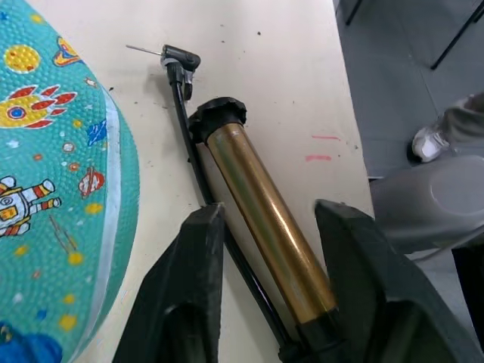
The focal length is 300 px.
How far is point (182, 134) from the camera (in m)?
0.223
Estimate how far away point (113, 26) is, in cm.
27.3
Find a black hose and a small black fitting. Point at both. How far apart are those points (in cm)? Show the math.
Black hose: pixel (175, 71), depth ≈ 23.6 cm
Small black fitting: pixel (221, 111), depth ≈ 20.2 cm
Gap across the image ≈ 5.5 cm
Depth gap = 23.6 - 20.2 = 3.4 cm
Straight-line distance = √(gap across the image² + depth gap²) = √(5.5² + 3.4²) = 6.5 cm
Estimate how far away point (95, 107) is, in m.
0.133
